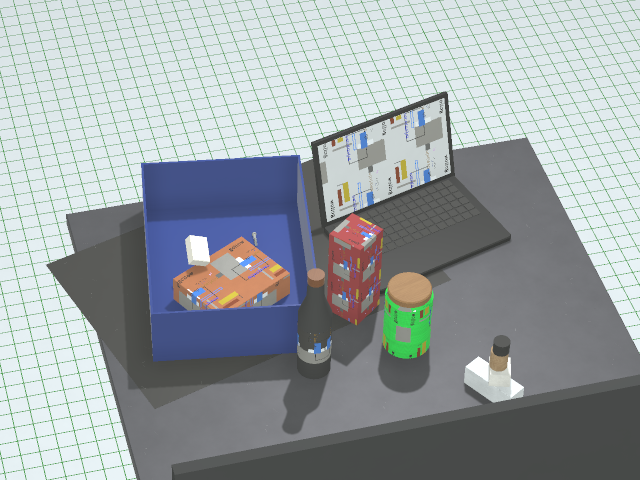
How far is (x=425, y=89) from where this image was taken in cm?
572.1

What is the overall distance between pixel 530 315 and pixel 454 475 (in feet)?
2.480

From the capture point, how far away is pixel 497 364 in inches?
147.38

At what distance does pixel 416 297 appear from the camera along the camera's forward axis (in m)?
3.780

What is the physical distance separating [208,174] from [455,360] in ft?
1.997

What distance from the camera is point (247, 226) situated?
4109 mm

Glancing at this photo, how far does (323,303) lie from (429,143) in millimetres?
554

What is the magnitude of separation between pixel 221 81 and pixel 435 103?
1691mm

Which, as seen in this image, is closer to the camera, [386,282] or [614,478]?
[614,478]

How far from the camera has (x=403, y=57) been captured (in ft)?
19.086

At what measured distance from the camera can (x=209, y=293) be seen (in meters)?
3.901

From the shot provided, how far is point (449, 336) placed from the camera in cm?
391.3

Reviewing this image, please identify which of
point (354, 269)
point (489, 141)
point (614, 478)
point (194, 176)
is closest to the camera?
point (614, 478)

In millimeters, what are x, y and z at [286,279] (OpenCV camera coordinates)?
(-61, 72, 3946)

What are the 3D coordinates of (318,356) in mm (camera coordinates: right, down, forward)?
(-3, 205, 3791)

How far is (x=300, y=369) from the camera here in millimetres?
3829
